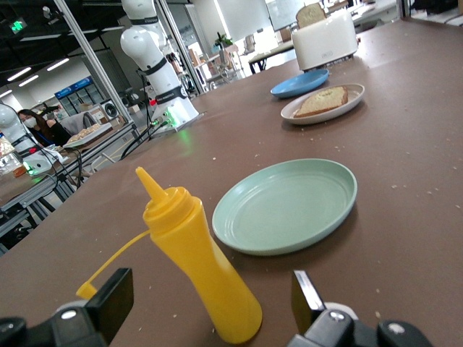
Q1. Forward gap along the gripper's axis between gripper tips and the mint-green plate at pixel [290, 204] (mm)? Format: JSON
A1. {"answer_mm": 228}

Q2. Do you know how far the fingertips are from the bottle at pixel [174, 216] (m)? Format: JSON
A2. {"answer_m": 0.047}

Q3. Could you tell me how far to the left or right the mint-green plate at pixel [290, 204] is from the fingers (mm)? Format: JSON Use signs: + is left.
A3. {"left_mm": -93}

